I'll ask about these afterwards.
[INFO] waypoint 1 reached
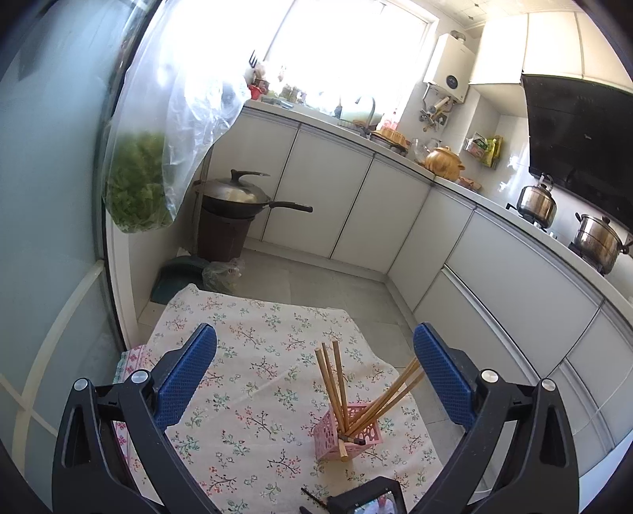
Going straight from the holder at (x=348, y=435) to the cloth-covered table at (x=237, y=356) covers 26.3cm.
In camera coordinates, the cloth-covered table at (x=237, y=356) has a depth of 44.6cm.
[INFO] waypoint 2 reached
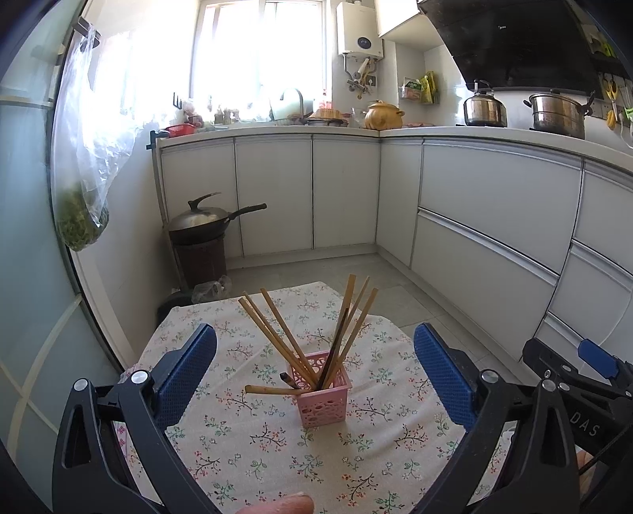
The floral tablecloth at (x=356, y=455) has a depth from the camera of 26.3cm.
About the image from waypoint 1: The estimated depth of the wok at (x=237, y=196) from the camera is 88.7cm.
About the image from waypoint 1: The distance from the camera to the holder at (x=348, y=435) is 31.4cm.
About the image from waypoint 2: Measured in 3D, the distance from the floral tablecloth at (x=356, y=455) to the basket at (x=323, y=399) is 11.0cm.
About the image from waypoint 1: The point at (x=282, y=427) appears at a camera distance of 35.2cm.
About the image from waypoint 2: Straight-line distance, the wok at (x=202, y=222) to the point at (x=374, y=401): 89.4cm.
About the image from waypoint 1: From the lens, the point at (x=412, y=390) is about 84.6cm away.
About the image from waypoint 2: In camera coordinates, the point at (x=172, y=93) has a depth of 102.2cm.
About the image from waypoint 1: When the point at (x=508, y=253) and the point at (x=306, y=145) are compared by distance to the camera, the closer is the point at (x=508, y=253).
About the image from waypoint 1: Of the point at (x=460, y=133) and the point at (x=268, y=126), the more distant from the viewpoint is the point at (x=460, y=133).
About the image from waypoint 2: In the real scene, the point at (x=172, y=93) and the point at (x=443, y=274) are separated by 177.0cm, point to point.
